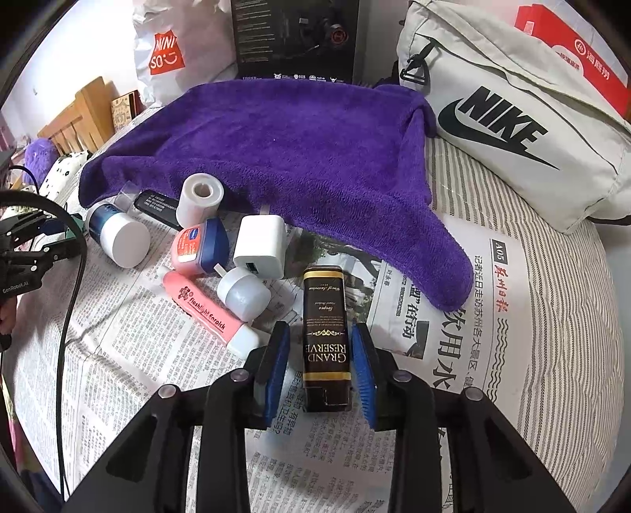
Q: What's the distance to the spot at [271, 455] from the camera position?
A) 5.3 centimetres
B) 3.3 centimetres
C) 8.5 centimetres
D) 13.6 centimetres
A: C) 8.5 centimetres
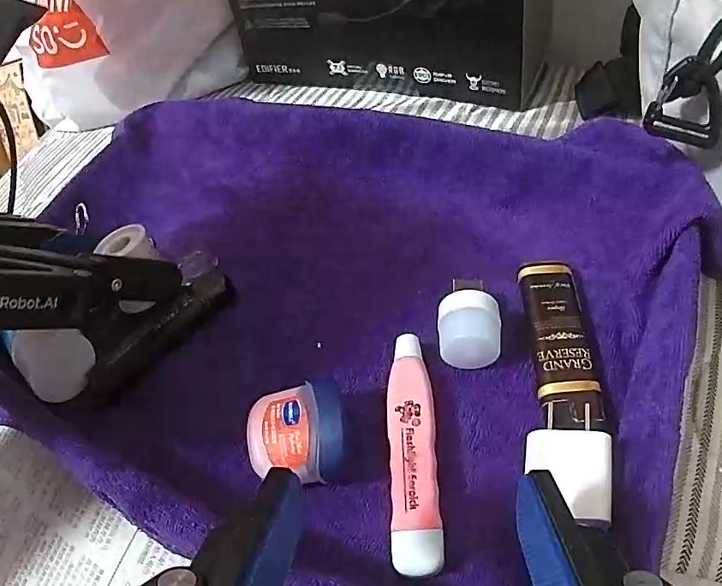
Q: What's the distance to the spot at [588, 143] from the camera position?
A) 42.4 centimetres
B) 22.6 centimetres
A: B) 22.6 centimetres
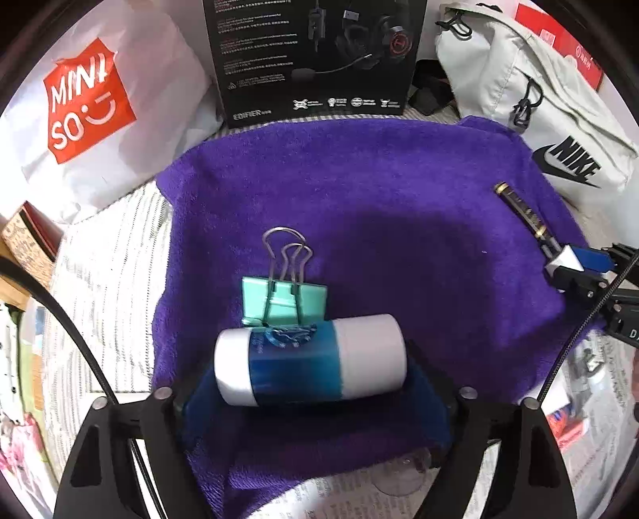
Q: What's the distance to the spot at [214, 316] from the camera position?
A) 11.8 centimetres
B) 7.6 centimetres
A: A) 11.8 centimetres
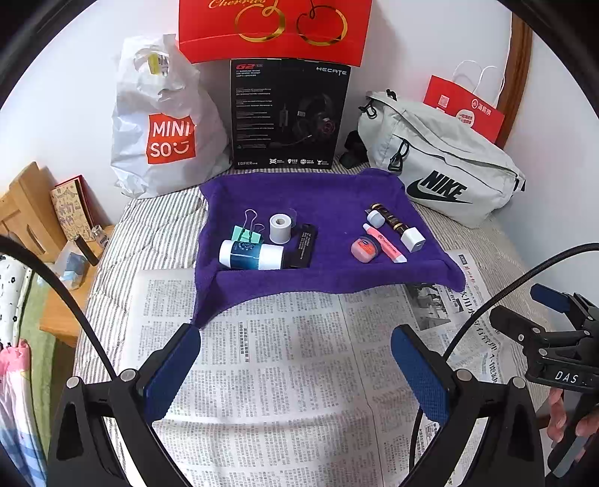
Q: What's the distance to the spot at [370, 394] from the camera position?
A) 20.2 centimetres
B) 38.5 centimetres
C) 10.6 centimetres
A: A) 20.2 centimetres
